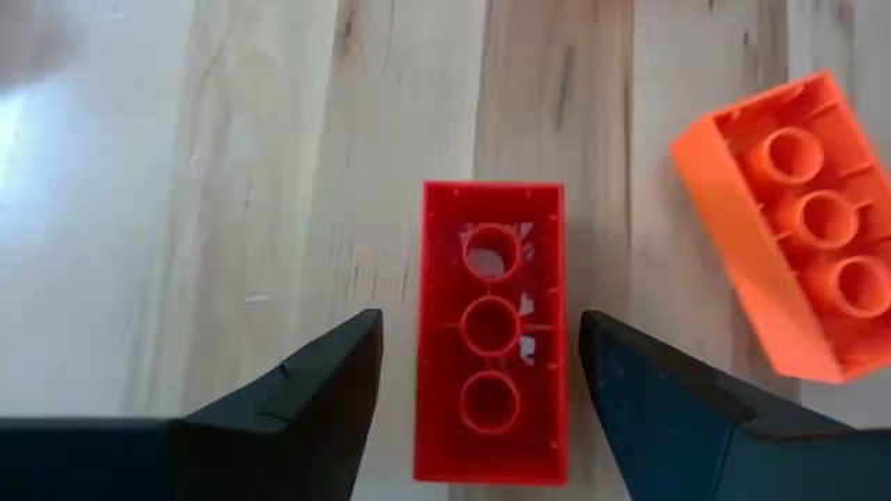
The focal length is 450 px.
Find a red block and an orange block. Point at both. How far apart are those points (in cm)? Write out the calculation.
Red block: at (490, 398), depth ≈ 10.0 cm
Orange block: at (781, 169), depth ≈ 10.6 cm
Offset across the image ≈ 8.7 cm
Depth offset = 10.6 − 10.0 = 0.6 cm
Straight-line distance = √(offset across the image² + depth offset²) = √(8.7² + 0.6²) = 8.7 cm
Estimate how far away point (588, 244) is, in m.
0.123
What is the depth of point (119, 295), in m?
0.125
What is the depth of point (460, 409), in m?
0.100
